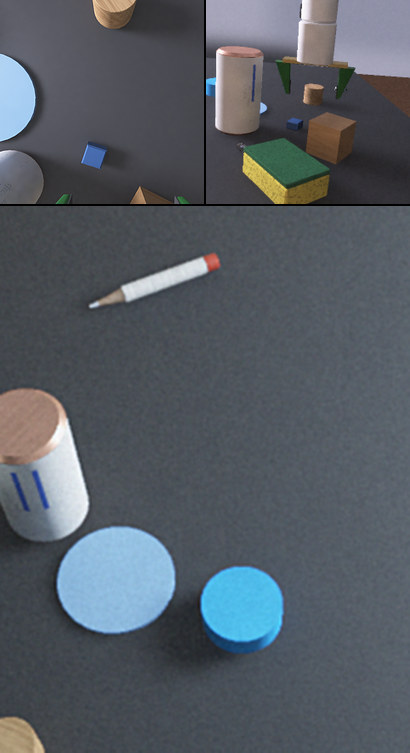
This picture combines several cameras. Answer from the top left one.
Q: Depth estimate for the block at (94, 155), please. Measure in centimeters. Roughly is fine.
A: 16 cm
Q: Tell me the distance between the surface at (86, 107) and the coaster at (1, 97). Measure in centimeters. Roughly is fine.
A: 8 cm
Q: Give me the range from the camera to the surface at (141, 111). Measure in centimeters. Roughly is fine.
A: 17 cm
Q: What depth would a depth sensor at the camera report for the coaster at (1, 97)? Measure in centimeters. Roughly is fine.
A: 17 cm
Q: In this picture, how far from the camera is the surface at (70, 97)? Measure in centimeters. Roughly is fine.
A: 17 cm
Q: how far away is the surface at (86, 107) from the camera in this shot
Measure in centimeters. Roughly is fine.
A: 17 cm
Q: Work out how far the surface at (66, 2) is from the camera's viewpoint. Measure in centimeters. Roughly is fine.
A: 16 cm
